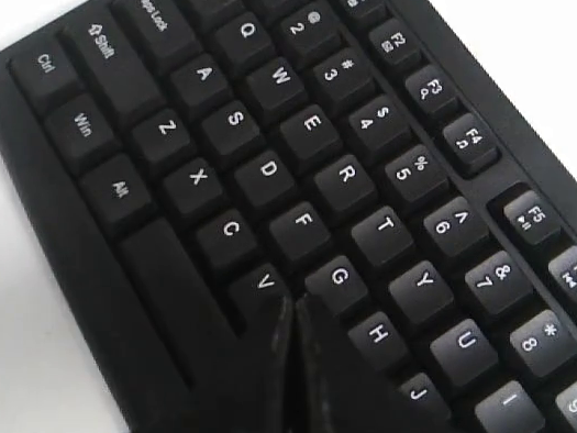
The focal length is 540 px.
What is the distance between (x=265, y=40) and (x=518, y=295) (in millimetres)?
107

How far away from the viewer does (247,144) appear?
0.539ft

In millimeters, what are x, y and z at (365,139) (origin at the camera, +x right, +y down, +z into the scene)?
(23, -23, 163)

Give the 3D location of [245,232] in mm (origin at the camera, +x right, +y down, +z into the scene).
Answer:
(-13, 5, 158)

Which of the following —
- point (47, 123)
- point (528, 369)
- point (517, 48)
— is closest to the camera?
point (528, 369)

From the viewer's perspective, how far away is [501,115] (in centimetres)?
16.6

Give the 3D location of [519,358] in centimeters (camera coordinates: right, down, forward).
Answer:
(6.2, 3.8, 14.7)

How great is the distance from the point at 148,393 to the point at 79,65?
0.104 meters

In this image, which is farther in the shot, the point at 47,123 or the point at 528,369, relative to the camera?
the point at 47,123

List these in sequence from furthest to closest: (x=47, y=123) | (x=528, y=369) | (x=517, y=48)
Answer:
(x=517, y=48) → (x=47, y=123) → (x=528, y=369)

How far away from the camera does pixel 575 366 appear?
14.7 cm

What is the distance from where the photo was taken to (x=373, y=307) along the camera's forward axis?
0.503ft

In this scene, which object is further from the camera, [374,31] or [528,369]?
[374,31]

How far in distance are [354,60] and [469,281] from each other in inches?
2.95

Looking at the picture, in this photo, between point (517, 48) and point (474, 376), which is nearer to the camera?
point (474, 376)

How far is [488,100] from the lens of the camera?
0.548 ft

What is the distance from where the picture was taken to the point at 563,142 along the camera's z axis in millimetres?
183

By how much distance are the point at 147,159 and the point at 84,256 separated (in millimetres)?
35

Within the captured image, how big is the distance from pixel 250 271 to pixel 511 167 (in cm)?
8.3

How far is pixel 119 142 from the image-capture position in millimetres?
167

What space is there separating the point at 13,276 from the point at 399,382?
124 millimetres

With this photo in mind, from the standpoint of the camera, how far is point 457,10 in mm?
195

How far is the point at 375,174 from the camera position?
163 millimetres
